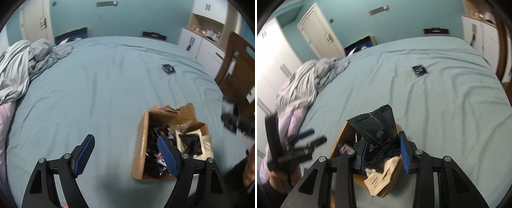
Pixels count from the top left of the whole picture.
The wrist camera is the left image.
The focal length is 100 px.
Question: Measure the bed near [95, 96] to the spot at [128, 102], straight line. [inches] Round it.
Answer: 4 inches

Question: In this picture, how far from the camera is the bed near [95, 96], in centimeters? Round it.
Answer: 30 centimeters

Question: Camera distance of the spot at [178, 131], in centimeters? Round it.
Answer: 20 centimeters

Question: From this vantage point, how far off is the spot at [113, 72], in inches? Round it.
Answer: 15 inches

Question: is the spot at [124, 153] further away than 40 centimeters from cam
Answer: Nope

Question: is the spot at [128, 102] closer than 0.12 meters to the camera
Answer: Nope

